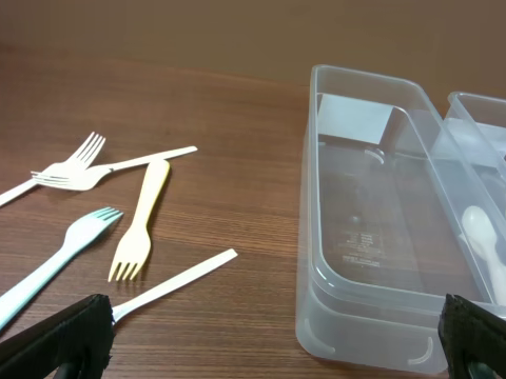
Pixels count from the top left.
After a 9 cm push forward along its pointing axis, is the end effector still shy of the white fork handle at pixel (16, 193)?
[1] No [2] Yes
2

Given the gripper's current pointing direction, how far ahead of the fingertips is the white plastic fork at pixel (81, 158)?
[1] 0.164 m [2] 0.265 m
2

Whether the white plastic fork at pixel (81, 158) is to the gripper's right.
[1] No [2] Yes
1

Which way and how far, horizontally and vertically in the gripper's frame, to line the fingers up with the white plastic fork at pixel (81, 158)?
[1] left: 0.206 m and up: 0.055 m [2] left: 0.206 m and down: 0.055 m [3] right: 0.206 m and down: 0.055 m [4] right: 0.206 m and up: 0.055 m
2

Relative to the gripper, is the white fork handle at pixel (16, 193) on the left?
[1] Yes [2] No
1

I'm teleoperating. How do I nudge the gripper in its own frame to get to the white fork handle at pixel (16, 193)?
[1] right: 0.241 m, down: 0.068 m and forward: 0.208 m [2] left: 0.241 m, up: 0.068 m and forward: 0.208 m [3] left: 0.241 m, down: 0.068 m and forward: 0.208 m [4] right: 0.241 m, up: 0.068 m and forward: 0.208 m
3

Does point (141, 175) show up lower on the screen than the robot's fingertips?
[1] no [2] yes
1

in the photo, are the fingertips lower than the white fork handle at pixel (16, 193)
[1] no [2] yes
2

